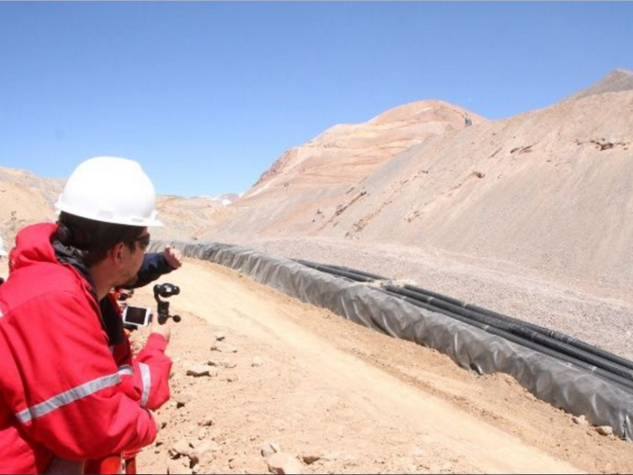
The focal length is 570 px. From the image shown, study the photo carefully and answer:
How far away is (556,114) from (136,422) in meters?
25.2

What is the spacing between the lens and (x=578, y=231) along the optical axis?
17.3m

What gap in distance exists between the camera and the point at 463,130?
29899mm

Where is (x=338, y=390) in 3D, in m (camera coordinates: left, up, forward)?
(-0.19, -1.29, 4.80)

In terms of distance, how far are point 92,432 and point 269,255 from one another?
11882 mm

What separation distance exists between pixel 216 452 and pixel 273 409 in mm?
589

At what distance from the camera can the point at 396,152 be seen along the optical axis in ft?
192

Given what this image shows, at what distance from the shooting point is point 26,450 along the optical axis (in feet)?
6.94

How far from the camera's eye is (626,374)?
7018 millimetres

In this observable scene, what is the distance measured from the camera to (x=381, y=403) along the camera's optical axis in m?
4.85

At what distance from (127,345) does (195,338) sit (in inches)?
151

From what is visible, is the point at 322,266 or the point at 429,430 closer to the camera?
the point at 429,430

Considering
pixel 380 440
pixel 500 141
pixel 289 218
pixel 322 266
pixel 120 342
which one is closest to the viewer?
pixel 120 342

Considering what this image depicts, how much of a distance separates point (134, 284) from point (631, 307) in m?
11.6

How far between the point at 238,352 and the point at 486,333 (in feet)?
11.1

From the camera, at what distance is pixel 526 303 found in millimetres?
11696

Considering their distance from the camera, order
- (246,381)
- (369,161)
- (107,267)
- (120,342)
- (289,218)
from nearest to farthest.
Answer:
1. (107,267)
2. (120,342)
3. (246,381)
4. (289,218)
5. (369,161)

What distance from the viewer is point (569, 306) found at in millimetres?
11762

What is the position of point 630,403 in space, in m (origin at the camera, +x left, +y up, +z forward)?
(-2.98, -1.58, 5.34)

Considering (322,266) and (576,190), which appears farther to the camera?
(576,190)

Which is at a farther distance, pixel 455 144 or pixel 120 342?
pixel 455 144

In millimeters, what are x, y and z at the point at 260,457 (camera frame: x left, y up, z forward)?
(345, -1363, 3550)

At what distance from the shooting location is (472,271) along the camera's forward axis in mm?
15208
